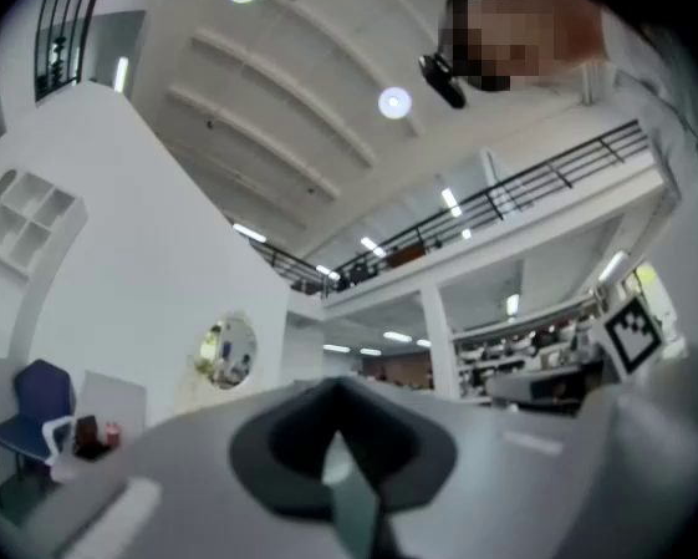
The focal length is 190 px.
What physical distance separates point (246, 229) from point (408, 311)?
5516 millimetres

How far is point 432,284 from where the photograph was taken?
105.16 inches

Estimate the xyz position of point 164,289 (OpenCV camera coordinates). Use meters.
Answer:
(-1.316, 0.060, 0.995)

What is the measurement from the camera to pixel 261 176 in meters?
4.628

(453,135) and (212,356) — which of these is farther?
(453,135)

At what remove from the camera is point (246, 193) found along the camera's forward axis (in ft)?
16.057

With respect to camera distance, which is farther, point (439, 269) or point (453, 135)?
point (453, 135)

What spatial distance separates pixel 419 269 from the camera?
9.179 ft

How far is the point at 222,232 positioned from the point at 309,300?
2.578m

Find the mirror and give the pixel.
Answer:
(228, 350)

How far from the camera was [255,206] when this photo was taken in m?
5.314

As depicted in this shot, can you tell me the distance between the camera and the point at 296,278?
422.5 cm

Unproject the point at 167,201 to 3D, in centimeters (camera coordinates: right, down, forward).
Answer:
(-155.7, -70.8, 115.0)

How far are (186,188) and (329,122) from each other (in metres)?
3.861

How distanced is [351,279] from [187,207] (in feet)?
11.072

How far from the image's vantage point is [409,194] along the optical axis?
5045mm

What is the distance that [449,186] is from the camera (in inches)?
186.26

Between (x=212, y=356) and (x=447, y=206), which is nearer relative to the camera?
(x=212, y=356)
